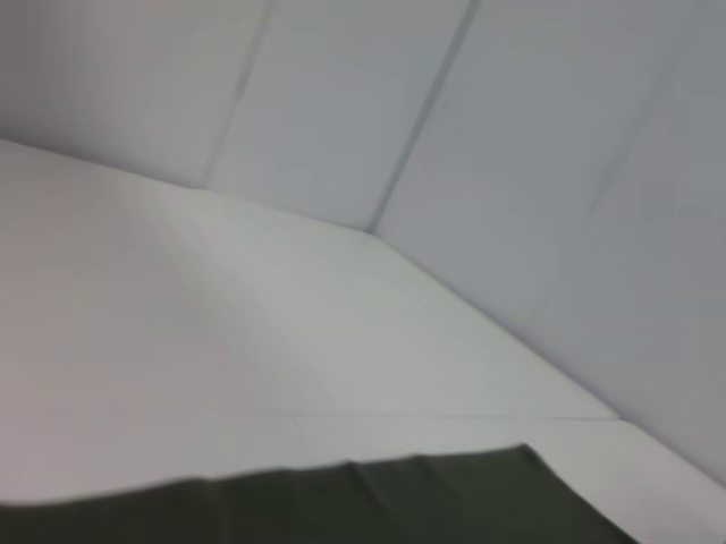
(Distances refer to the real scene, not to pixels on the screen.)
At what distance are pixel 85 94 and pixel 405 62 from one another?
0.527 m

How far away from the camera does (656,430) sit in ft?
3.004

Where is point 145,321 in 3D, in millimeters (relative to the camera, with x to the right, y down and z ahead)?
(-173, 38, 575)

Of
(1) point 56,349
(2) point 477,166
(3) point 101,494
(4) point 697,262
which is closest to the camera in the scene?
(3) point 101,494

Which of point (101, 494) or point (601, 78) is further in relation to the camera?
point (601, 78)

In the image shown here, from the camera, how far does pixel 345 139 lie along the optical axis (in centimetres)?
116.3

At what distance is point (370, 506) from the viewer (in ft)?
1.525

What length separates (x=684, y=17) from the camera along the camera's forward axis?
95.9 centimetres

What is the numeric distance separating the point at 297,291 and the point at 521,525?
0.388 m

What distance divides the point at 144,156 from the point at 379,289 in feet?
1.232

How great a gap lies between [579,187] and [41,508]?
0.887 meters

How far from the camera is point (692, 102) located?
3.066ft

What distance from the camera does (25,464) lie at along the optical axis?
1.196 ft

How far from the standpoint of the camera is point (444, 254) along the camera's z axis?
47.68 inches

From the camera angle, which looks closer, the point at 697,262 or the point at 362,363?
the point at 362,363

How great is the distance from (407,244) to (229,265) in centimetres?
53.6

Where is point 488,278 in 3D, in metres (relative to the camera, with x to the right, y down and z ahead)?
(0.220, 0.004, 1.141)

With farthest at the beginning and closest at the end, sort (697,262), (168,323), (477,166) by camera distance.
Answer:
(477,166) > (697,262) > (168,323)

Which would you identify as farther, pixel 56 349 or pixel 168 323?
pixel 168 323

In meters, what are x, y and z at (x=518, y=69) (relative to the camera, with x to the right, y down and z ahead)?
(0.269, -0.340, 1.145)

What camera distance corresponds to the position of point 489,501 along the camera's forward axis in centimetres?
54.0

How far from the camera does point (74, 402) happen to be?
1.412 feet

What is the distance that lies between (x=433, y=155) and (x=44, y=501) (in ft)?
3.308
